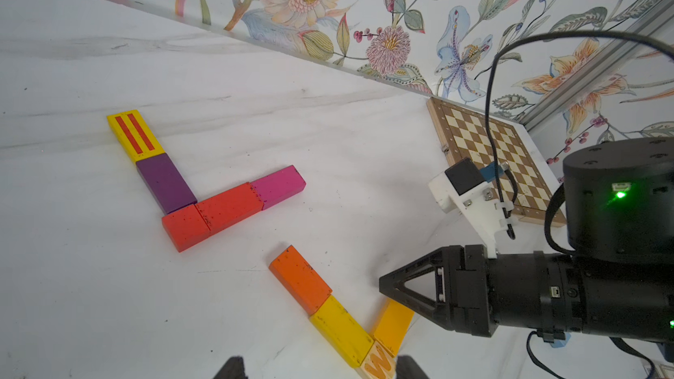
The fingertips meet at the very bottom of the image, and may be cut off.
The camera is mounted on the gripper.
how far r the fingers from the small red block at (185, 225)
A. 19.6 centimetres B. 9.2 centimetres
A. 19.6 centimetres
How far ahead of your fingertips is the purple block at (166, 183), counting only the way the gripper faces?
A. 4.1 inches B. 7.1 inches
B. 7.1 inches
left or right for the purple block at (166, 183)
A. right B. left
B. left
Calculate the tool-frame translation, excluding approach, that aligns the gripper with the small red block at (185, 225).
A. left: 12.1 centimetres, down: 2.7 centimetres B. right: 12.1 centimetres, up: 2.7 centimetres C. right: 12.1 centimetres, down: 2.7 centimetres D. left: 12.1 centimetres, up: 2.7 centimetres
A. left: 12.1 centimetres, down: 2.7 centimetres
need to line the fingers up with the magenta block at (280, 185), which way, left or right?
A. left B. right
A. left
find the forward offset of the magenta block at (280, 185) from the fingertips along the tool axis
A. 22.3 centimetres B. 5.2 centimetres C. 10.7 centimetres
A. 22.3 centimetres
